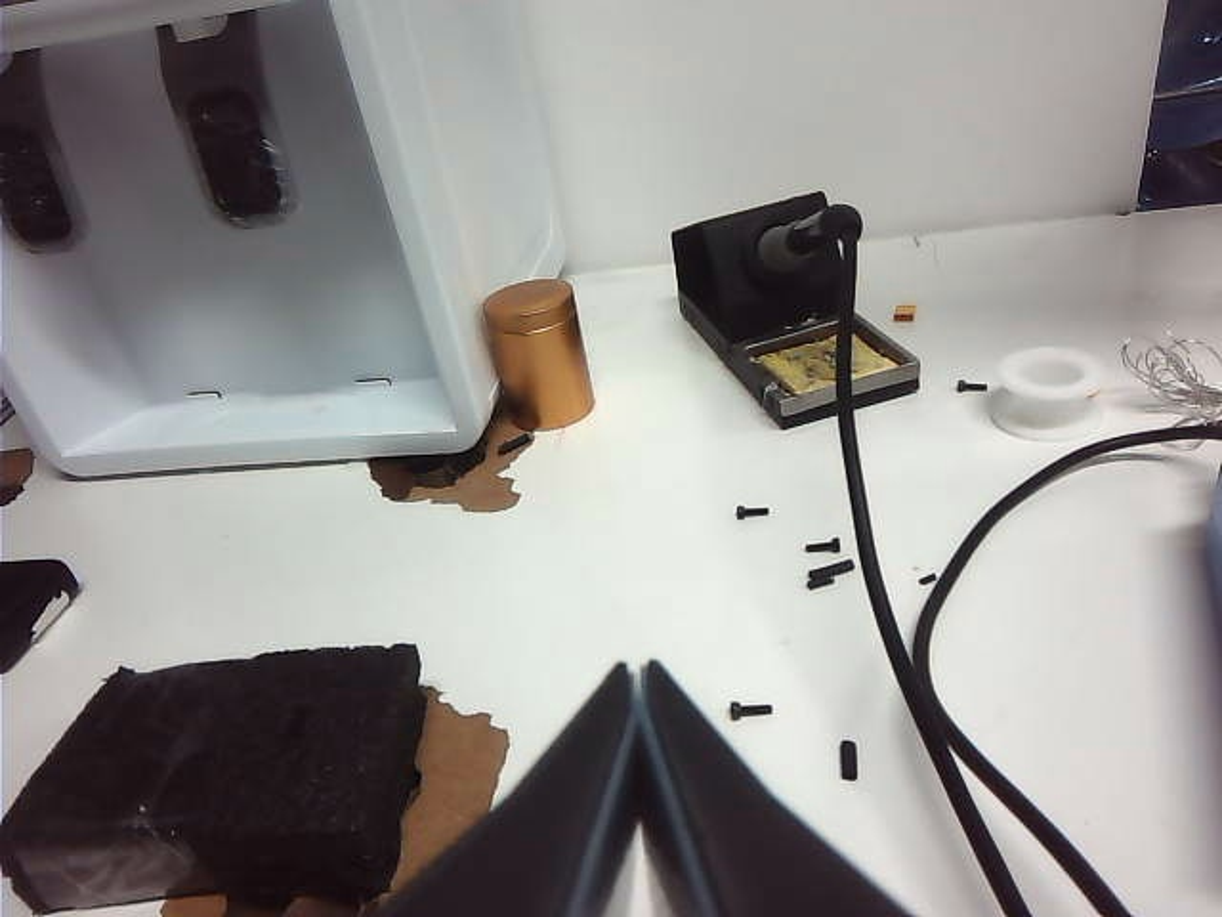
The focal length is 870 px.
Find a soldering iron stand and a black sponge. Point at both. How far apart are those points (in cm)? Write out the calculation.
Soldering iron stand: pixel (793, 316), depth ≈ 46.3 cm
Black sponge: pixel (231, 774), depth ≈ 24.6 cm
Difference across the image ≈ 26.0 cm
Depth difference = 46.3 − 24.6 = 21.7 cm
Straight-line distance = √(difference across the image² + depth difference²) = √(26.0² + 21.7²) = 33.9 cm
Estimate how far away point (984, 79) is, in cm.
53.2
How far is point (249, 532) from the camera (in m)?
0.409
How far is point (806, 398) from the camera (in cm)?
40.5
